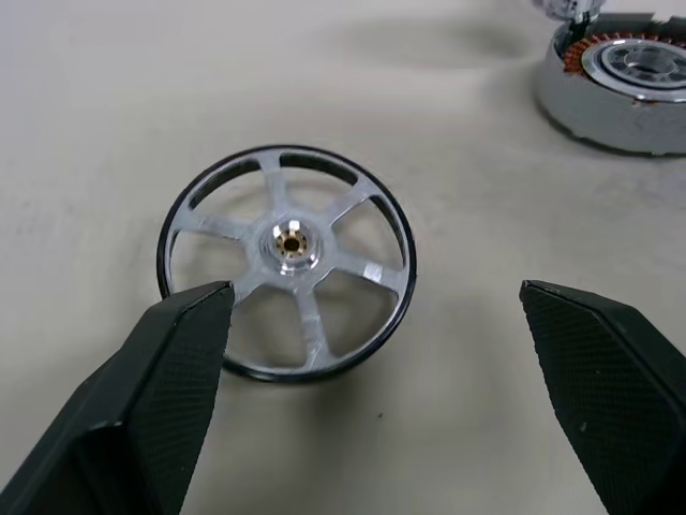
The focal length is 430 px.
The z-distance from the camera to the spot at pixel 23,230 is 17.4 cm.
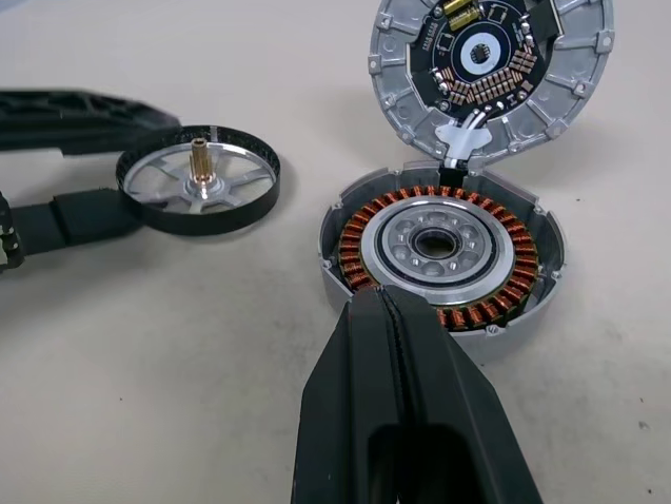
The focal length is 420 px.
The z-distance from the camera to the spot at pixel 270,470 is 13.3 cm.
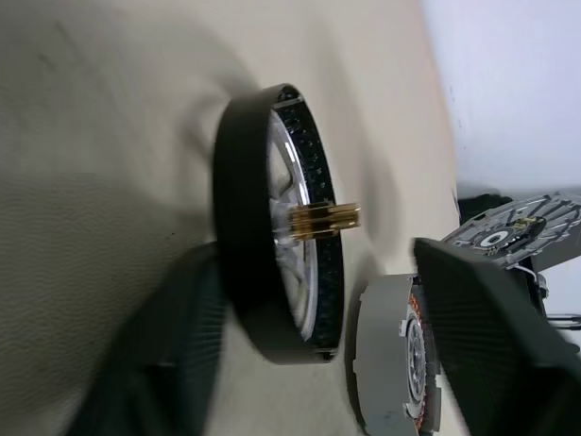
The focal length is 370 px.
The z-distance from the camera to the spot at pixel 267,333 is 9.3 cm.
